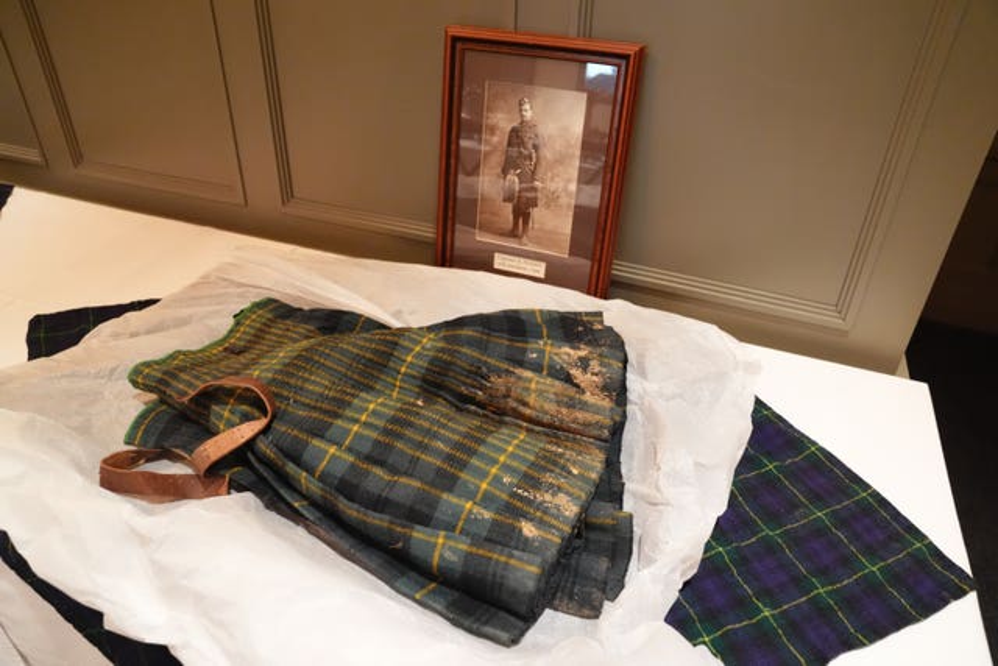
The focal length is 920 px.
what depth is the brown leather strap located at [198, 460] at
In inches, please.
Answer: 38.1
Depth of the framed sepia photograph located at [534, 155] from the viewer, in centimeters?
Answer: 136.0
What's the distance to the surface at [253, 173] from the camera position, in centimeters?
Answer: 163.9
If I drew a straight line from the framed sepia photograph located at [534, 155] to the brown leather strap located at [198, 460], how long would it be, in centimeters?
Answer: 66.8
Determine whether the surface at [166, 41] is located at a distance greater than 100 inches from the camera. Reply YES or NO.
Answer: NO
